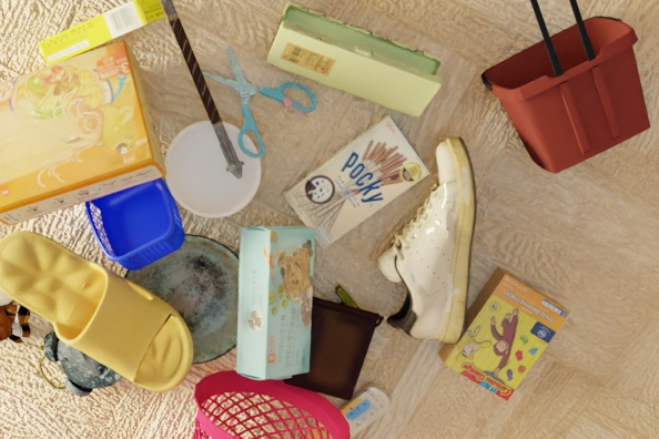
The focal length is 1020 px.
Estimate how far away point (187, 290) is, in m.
1.188
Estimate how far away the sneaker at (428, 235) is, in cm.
115.5
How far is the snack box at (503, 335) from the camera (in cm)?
119.4
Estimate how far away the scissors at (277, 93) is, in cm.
114.9
